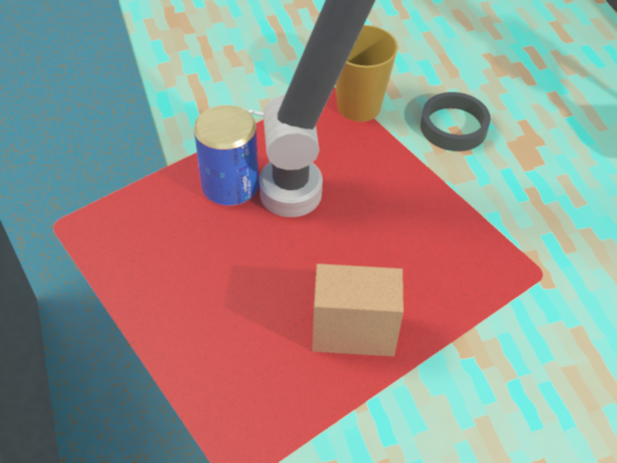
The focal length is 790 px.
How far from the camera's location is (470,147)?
1062 mm

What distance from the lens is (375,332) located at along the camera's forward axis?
831mm

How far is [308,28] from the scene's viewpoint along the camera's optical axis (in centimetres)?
122.4

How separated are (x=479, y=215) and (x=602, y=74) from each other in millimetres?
350

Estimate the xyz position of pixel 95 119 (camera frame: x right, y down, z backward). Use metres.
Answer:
(-0.585, -0.305, -2.167)

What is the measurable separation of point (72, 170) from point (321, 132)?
1.153 meters

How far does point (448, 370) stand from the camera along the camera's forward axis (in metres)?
0.860

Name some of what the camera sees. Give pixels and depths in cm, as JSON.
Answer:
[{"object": "cup", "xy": [366, 80], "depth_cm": 102.6}, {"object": "can", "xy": [227, 154], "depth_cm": 92.1}]

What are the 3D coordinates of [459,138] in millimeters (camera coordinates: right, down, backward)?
(200, -123, -1046)

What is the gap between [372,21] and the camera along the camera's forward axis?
123.7 centimetres

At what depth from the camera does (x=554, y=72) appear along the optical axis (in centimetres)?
116.9

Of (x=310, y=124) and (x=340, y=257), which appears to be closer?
(x=310, y=124)

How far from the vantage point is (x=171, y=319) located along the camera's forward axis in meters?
0.895

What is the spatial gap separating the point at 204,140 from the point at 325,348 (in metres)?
0.276

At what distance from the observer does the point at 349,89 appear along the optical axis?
1046mm

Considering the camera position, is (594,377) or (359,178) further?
(359,178)

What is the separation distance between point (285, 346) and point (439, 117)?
16.62 inches

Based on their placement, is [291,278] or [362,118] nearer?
[291,278]
